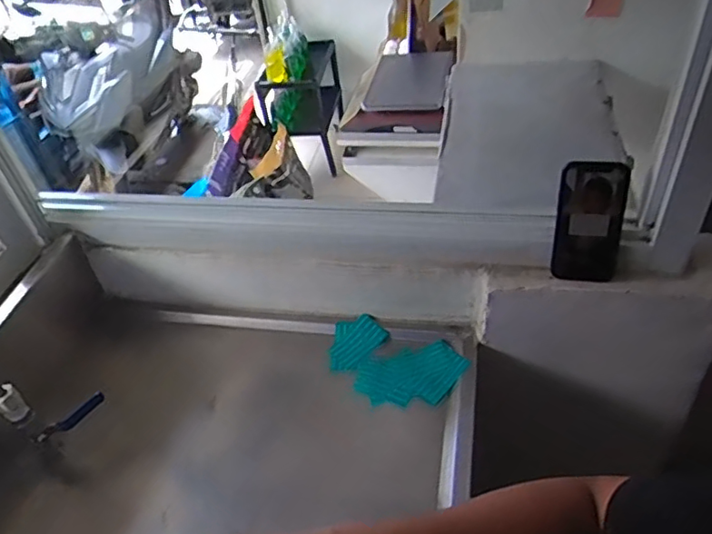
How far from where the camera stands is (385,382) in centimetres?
78.0

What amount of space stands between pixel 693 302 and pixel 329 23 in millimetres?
1934

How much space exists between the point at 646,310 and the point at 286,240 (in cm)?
46.3

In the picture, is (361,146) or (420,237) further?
(361,146)

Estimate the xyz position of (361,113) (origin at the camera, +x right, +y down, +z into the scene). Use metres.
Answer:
(0.016, -0.411, 1.557)

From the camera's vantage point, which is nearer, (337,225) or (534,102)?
(337,225)

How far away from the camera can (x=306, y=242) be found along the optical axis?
78.3 cm

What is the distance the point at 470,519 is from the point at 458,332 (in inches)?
18.65

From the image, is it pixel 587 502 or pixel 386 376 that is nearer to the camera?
pixel 587 502

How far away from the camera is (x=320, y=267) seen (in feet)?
2.645

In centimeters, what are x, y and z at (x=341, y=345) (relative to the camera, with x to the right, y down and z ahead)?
(-2.1, 11.2, 82.9)

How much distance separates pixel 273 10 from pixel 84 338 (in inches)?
67.18

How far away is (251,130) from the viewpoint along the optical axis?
7.395ft

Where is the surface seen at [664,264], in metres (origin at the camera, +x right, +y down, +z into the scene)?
(0.373, -0.003, 0.701)

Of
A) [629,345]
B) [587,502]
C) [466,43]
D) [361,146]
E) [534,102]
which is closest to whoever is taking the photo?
[587,502]

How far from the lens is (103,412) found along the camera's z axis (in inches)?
41.11

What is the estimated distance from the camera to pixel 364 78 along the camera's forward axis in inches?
65.38

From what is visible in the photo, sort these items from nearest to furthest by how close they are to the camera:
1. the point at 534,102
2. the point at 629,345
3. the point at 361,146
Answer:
the point at 629,345, the point at 534,102, the point at 361,146

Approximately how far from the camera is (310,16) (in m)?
2.340

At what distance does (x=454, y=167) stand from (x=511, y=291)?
33.0cm

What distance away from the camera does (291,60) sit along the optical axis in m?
2.171

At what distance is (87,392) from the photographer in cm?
103.9

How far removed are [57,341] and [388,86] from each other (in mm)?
1044
